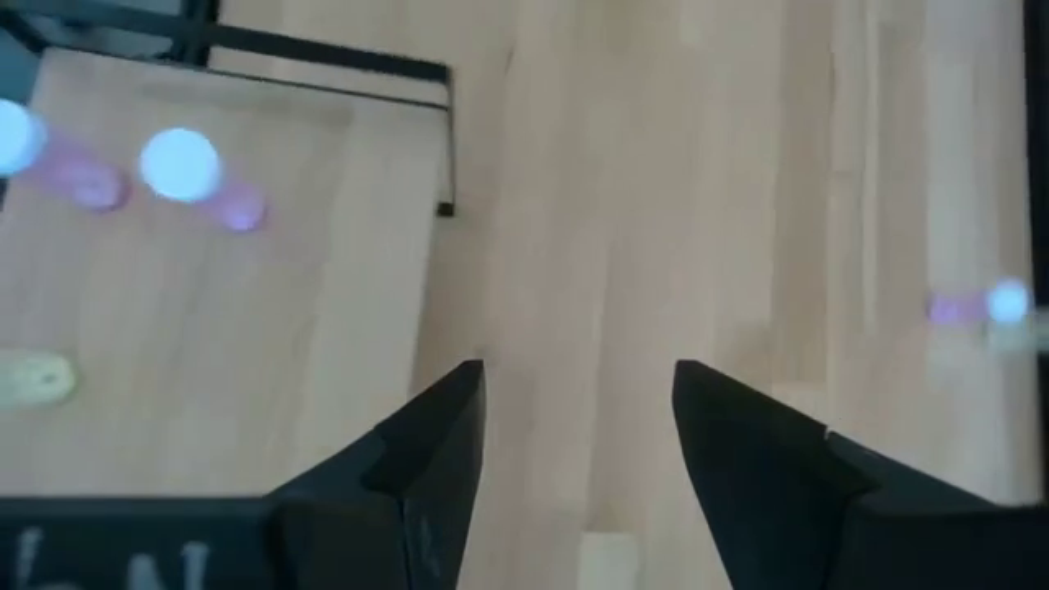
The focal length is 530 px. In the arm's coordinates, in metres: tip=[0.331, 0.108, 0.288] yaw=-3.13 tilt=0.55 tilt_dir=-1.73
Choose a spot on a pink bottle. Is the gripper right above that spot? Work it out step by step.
Pink bottle: pixel (45, 156)
Where the gripper would land: (497, 382)
Offset right in the picture: about -0.184 m
Offset up in the picture: about 0.083 m
Picture right, in the arm's axes = (cos(yaw), sin(yaw)) = (cos(-3.13), sin(-3.13)) = (-1.000, -0.012)
Picture up, in the arm's axes = (-sin(yaw), cos(yaw)) = (0.012, -1.000)
Move = offset right * picture right + offset up * picture up = -0.184 * (-1.000, -0.012) + 0.083 * (0.012, -1.000) = (0.185, -0.081) m
Target = tip + move = (0.331, 0.108) + (0.185, -0.081) = (0.516, 0.027) m
Distance to move = sqrt(0.185^2 + (-0.081)^2) = 0.202 m
Lined up (within 0.02 m)? 0.202 >= 0.02, so no
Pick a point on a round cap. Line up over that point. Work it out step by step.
Round cap: pixel (181, 163)
Where the gripper would land: (497, 382)
Offset right in the picture: about -0.130 m
Offset up in the picture: about 0.080 m
Picture right, in the arm's axes = (cos(yaw), sin(yaw)) = (cos(-3.13), sin(-3.13)) = (-1.000, -0.012)
Picture up, in the arm's axes = (-sin(yaw), cos(yaw)) = (0.012, -1.000)
Move = offset right * picture right + offset up * picture up = -0.130 * (-1.000, -0.012) + 0.080 * (0.012, -1.000) = (0.131, -0.078) m
Target = tip + move = (0.331, 0.108) + (0.131, -0.078) = (0.462, 0.030) m
Distance to move = sqrt(0.131^2 + (-0.078)^2) = 0.152 m
Lined up before the move (within 0.02 m)? 0.152 >= 0.02, so no
